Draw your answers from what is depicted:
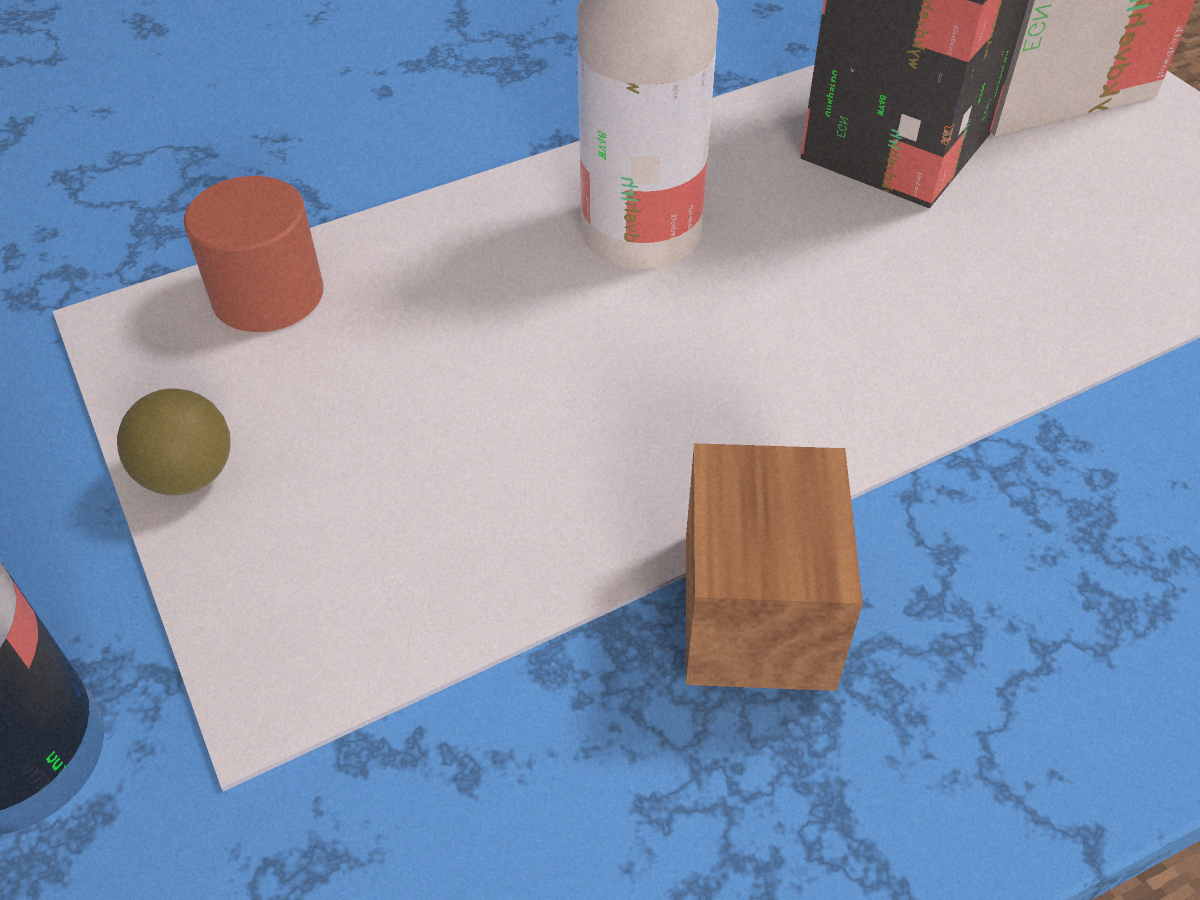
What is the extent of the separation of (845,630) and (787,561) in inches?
1.11

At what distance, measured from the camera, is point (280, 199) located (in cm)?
49.1

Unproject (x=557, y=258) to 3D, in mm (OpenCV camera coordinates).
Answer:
(-19, -87, 538)

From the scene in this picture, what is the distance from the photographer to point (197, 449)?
0.43 m

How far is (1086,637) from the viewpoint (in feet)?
1.35

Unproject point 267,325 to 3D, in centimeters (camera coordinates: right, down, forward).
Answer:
(-14.1, -5.3, 50.4)

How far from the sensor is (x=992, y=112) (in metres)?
0.58

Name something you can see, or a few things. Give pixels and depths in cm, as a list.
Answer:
- cylinder (255,253): 47.5 cm
- ball (173,441): 42.2 cm

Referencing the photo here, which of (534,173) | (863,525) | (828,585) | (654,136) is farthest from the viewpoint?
(534,173)

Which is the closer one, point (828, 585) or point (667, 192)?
point (828, 585)

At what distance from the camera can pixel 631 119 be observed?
47.4 centimetres

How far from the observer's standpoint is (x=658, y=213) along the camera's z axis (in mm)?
510

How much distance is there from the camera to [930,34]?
1.646ft

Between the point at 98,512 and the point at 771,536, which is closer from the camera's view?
the point at 771,536

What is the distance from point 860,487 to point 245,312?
26.2cm

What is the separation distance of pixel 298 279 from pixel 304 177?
10.7 centimetres

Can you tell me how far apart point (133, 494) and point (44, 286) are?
5.52 inches

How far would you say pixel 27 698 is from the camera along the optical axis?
339mm
